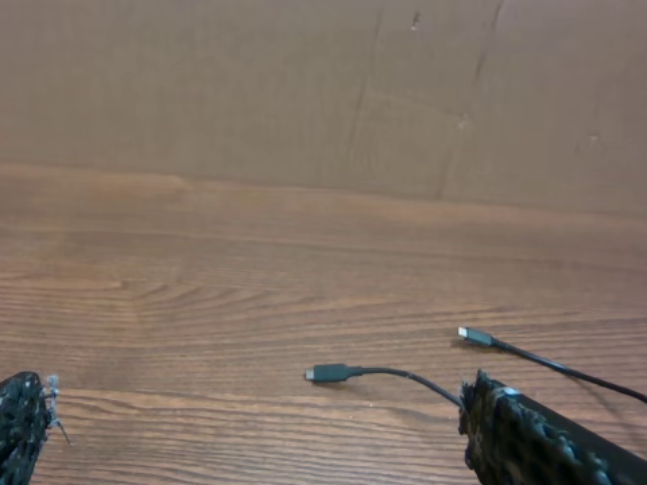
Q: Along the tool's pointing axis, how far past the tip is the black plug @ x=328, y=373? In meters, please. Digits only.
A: 0.17
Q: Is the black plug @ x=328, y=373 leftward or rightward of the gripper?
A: right
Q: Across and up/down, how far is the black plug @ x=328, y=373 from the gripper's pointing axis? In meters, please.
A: 0.05 to the right, then 0.15 down
